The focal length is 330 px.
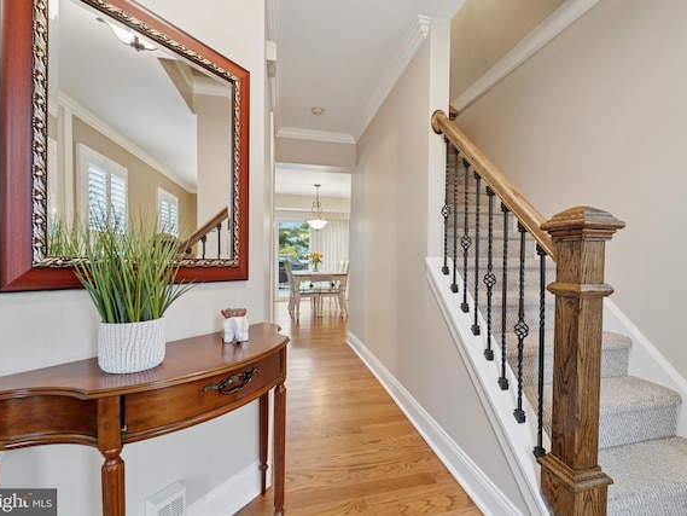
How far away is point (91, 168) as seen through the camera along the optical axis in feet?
3.45

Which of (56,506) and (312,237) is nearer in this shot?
(56,506)

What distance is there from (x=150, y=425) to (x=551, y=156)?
2.70 meters

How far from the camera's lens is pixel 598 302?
97 cm

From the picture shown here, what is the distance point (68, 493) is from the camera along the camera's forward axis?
40.6 inches

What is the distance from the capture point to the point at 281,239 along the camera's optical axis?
8.75m

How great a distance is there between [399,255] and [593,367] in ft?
5.44

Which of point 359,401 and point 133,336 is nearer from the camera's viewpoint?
point 133,336

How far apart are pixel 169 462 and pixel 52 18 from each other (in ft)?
4.79

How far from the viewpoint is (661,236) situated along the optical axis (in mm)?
1596

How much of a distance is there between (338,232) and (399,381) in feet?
21.2

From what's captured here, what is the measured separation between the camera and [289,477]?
5.57 ft

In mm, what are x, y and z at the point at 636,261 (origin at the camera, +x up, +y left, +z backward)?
(-20, -1589, -1723)

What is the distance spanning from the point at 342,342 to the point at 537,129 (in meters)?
3.16

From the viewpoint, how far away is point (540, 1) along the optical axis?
2309 millimetres

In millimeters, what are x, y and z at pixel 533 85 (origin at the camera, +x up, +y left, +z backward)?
(1335, -1472, -2507)

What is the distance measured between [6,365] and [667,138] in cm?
269

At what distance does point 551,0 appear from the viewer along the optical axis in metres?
2.24

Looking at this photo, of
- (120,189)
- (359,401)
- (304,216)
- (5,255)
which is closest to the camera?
(5,255)

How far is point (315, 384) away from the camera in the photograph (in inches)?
114

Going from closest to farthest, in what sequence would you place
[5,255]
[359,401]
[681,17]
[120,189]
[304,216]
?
[5,255] → [120,189] → [681,17] → [359,401] → [304,216]

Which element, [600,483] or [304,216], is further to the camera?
[304,216]

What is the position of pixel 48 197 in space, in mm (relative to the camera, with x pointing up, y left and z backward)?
(164, 795, -947)
